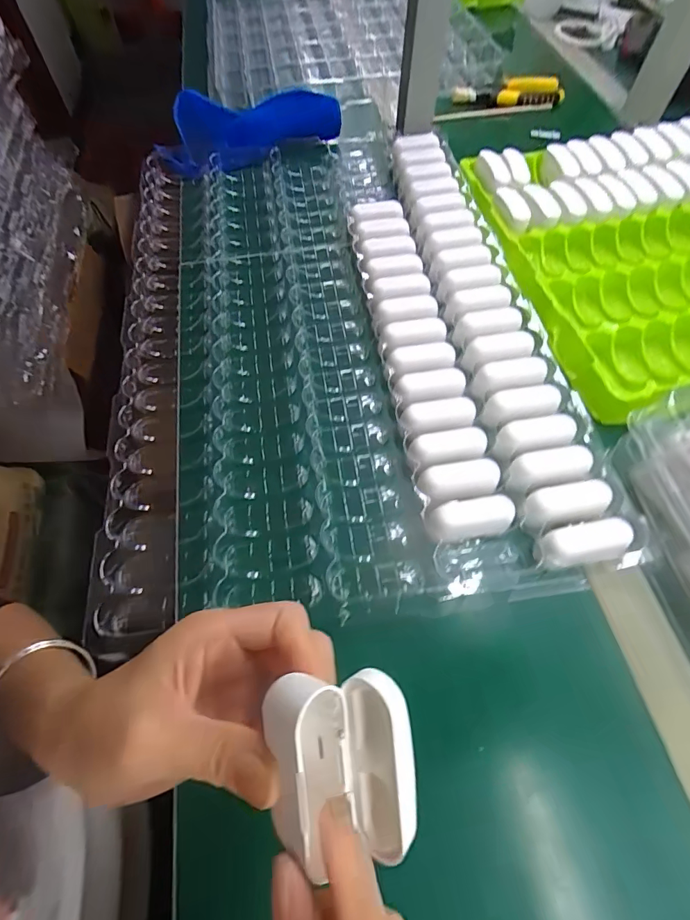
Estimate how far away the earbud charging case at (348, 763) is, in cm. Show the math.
Edges: (322, 680), (322, 888)
Physical span ≈ 7.5 cm
Span in the image = 888 − 680 = 208 px
Focal length ≈ 430 px
Depth = focal length × physical span / span in the image = 430 × 7.5 / 208 = 15.5 cm
